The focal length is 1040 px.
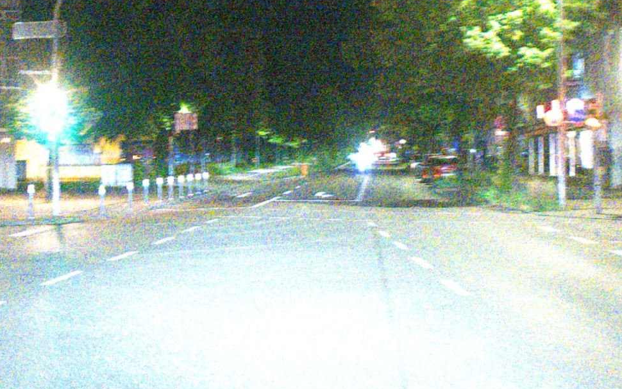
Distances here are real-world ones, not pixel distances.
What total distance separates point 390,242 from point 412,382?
1226cm

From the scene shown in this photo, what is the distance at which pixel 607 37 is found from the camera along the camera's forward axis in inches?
1670

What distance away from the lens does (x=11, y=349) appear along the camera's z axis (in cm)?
823

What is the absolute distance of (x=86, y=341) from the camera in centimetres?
865

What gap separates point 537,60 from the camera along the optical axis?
32275mm

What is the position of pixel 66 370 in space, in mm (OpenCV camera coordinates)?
(-1782, 1220, 7525)

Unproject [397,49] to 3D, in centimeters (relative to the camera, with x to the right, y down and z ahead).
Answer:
(314, -506, 3798)

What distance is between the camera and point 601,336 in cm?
935

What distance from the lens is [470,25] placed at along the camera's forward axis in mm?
31902

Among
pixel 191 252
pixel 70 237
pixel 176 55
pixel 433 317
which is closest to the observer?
pixel 433 317

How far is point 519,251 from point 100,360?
37.0 ft

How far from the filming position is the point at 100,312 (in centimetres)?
1019

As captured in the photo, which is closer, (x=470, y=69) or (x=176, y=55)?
(x=470, y=69)

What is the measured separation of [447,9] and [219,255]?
19.3 meters

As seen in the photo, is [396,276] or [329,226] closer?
[396,276]

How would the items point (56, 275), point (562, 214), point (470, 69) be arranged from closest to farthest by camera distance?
point (56, 275), point (562, 214), point (470, 69)

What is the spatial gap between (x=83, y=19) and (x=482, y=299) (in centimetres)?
4317

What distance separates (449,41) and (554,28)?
3633 mm

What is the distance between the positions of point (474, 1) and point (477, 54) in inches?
70.4

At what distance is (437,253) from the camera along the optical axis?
56.9 feet

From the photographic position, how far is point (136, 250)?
17.3m

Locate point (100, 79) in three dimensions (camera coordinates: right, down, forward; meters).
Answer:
(-10.31, -5.38, 50.25)

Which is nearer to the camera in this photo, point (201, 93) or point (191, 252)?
point (191, 252)
